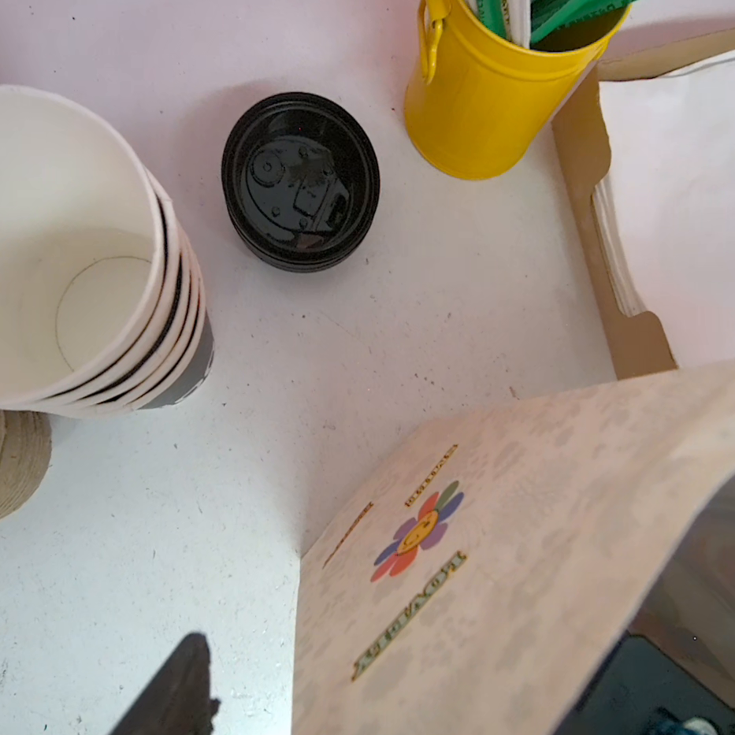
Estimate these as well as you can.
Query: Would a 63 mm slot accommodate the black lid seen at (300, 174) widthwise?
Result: No
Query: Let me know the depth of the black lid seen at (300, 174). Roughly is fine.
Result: 32 cm, roughly.
